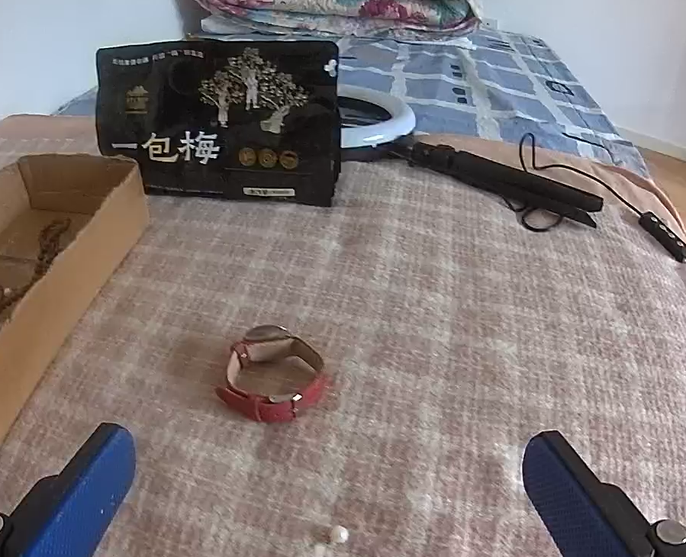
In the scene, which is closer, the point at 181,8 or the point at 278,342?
the point at 278,342

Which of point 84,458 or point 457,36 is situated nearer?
point 84,458

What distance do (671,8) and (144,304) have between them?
5.888ft

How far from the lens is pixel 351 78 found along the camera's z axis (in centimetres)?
78.4

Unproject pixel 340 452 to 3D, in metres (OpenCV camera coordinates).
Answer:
(-0.001, 0.095, 0.245)

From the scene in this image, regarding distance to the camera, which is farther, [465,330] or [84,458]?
[465,330]

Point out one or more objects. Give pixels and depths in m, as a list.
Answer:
- small pearl [337, 536]: 0.206 m
- red-strapped watch [274, 377]: 0.284 m
- checked blanket [473, 332]: 0.315 m
- cardboard box [16, 310]: 0.227 m

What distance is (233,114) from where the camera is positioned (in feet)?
1.29

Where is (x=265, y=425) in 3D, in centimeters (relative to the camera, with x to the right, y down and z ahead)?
(-4.4, 8.4, 25.6)

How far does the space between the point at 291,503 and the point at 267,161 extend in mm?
288

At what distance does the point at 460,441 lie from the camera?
9.89 inches

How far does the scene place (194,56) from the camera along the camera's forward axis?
0.37 meters

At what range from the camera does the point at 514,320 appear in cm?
32.5

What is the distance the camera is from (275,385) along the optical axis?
0.28 m

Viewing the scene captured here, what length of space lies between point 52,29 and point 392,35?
763 millimetres

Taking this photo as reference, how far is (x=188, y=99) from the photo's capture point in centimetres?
38.9

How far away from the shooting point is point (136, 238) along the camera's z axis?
37.9 centimetres

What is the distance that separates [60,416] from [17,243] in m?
0.21
